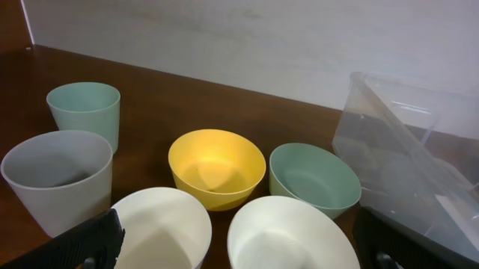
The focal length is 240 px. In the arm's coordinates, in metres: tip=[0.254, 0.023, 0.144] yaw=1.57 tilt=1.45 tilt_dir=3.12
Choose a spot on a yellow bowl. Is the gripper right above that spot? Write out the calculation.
Yellow bowl: at (217, 161)
Going straight down, the gripper lands: below the picture
Offset right in the picture ≈ -0.004 m
Offset up in the picture ≈ 0.219 m
Picture right, in the arm's axes = (cos(yaw), sin(yaw)) = (cos(1.57), sin(1.57)) = (0.001, 1.000)
Picture up, in the arm's axes = (-sin(yaw), cos(yaw)) = (-1.000, 0.001)
Move = offset right × picture right + offset up × picture up = -0.004 × (0.001, 1.000) + 0.219 × (-1.000, 0.001) = (-0.219, -0.004) m
New position = tip + move = (0.254, 0.023) + (-0.219, -0.004) = (0.035, 0.019) m
Length of the move = √((-0.219)² + (-0.004)²) = 0.219 m
Lined up (within 0.02 m)? 0.219 ≥ 0.02, so no
